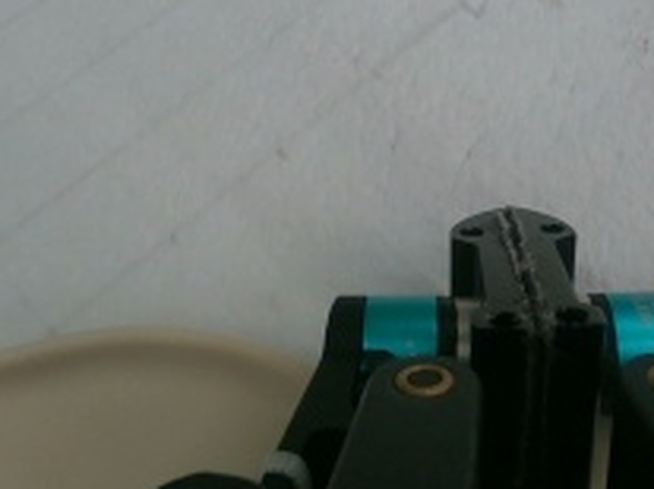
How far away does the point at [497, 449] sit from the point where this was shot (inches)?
2.9 inches
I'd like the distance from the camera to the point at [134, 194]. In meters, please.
0.127 meters
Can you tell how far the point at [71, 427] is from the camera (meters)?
0.098 meters
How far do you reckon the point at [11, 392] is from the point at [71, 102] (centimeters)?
5.9 centimeters
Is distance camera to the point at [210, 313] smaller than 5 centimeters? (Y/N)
N
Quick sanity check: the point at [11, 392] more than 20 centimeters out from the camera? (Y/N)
N
